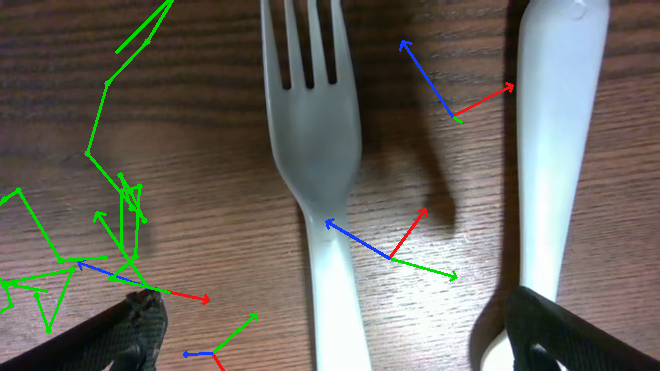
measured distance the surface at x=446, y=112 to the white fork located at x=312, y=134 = 4.0 cm.
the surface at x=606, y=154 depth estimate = 10.7 cm.
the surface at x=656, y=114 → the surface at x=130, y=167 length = 16.3 cm.
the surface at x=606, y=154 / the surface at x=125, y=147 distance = 15.0 cm.
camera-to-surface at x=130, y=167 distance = 10.0 cm.
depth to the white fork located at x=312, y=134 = 9.5 cm.
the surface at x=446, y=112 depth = 10.0 cm.
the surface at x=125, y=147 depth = 9.8 cm.
